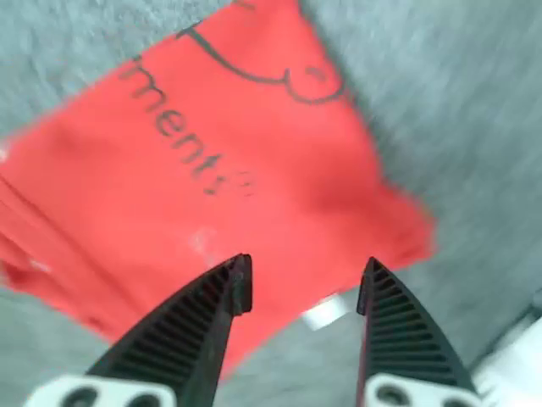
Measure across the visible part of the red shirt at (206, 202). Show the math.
Physical span ≈ 20.1 cm
Endpoints: (46, 303), (356, 110)
Span in pixels = sqrt((356 - 46)^2 + (303 - 110)^2) = 365 px
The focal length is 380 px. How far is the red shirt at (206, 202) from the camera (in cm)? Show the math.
Distance = focal length * physical span / span in pixels = 380 * 20.1 / 365 = 20.9 cm
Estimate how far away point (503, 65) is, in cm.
19.1
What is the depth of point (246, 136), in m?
0.198
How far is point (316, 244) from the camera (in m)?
0.211
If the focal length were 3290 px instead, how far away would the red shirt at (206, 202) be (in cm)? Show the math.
Distance = focal length * physical span / span in pixels = 3290 * 20.1 / 365 = 181.2 cm
